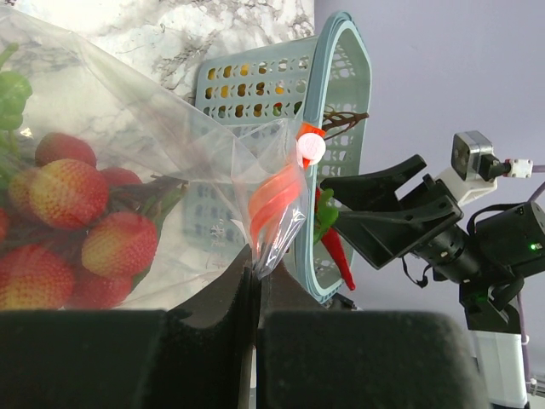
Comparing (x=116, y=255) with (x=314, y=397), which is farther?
(x=116, y=255)

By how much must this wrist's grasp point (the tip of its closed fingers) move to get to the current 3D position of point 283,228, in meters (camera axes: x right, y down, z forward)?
(0.010, -0.011, -0.017)

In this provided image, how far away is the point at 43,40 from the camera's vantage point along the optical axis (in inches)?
9.65

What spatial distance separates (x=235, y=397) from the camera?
0.236 feet

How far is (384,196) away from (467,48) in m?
0.458

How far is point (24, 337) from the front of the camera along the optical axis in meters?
0.031

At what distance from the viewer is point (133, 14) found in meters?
0.308

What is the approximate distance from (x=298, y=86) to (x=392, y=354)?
1.000 feet

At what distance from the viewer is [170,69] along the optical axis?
0.356m

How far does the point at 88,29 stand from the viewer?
0.890 feet

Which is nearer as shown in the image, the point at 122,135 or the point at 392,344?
the point at 392,344

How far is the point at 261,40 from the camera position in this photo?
0.519 m

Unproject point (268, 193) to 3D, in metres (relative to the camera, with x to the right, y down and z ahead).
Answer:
(-0.003, -0.006, 0.141)

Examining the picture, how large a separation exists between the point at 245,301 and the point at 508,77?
2.457 ft

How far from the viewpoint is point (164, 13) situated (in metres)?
0.341

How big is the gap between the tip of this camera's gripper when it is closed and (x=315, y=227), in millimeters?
196

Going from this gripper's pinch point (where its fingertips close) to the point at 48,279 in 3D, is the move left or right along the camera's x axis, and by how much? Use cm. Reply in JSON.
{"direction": "left", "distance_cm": 12.6}

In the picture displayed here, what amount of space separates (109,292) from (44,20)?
0.204m

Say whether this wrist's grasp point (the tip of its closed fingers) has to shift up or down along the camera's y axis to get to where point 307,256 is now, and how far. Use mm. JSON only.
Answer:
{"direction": "down", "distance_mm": 26}

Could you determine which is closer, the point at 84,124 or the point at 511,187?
the point at 84,124

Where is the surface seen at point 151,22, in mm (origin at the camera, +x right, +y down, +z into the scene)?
(-123, -184, 326)

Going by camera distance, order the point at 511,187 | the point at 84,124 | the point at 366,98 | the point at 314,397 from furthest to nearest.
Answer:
1. the point at 511,187
2. the point at 366,98
3. the point at 84,124
4. the point at 314,397

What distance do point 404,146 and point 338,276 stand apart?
0.450m

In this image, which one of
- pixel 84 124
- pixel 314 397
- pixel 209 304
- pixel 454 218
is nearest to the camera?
pixel 314 397

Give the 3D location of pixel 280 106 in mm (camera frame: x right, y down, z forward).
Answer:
(5, -98, 321)

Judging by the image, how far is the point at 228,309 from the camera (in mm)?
76

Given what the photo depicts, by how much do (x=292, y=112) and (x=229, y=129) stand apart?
0.246 ft
